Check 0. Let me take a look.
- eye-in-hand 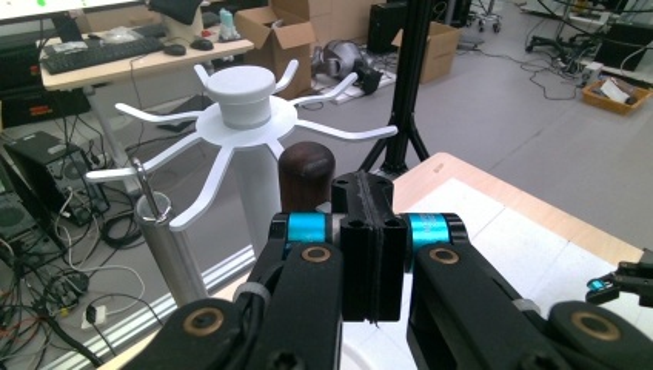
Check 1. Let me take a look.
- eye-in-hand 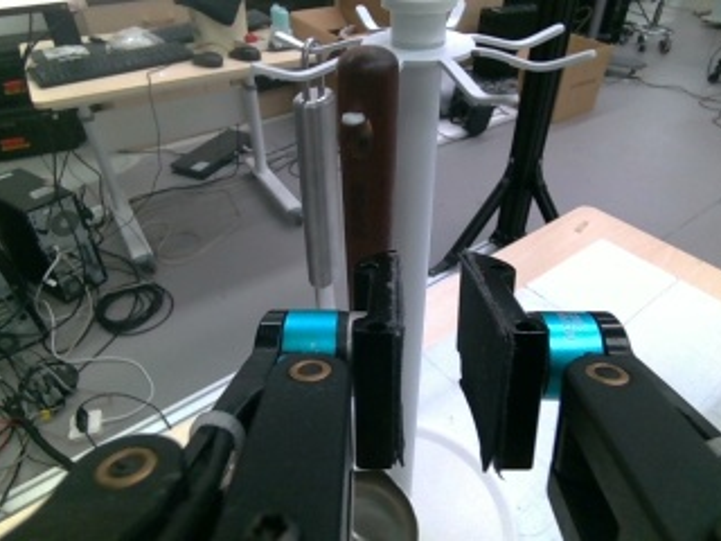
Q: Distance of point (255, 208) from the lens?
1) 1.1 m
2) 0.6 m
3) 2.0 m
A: 3
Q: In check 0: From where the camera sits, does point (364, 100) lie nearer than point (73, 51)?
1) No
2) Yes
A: 1
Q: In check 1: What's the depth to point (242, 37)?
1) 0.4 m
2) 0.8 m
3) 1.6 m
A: 3
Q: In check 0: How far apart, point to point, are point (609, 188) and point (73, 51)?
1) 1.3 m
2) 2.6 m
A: 2
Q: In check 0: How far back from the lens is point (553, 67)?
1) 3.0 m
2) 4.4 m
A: 1
